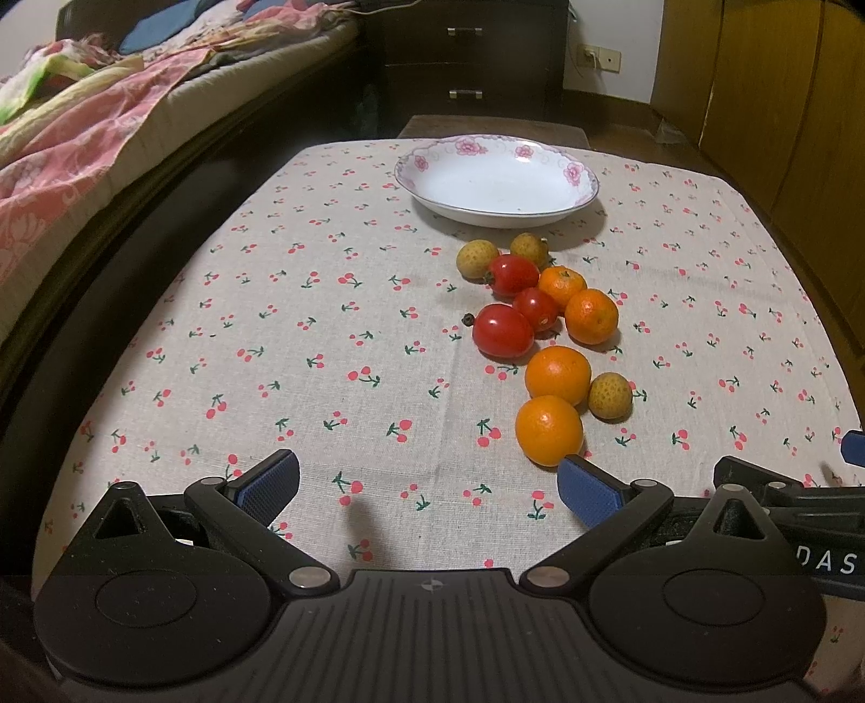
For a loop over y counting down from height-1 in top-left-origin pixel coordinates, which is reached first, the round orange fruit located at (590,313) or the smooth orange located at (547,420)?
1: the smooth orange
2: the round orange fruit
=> 1
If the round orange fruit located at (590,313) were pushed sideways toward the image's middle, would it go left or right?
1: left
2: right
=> 1
